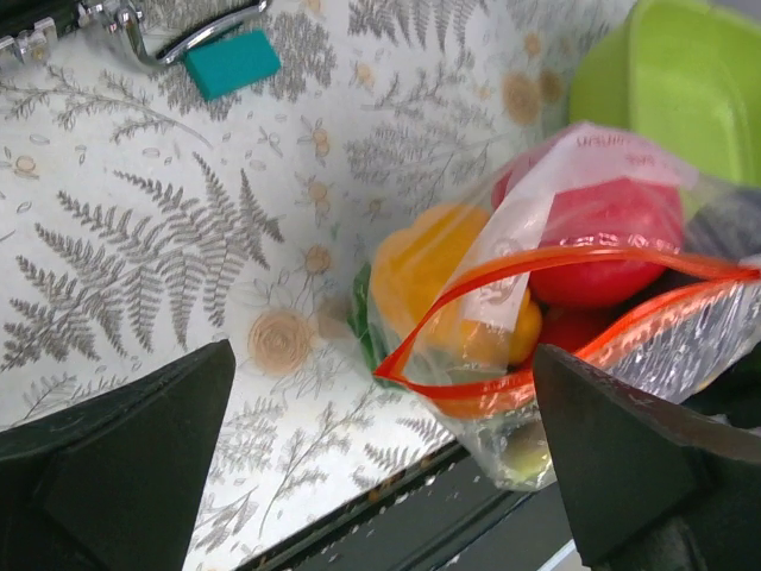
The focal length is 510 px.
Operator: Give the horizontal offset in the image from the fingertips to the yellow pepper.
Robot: 14 millimeters to the right
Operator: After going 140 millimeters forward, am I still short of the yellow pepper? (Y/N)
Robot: N
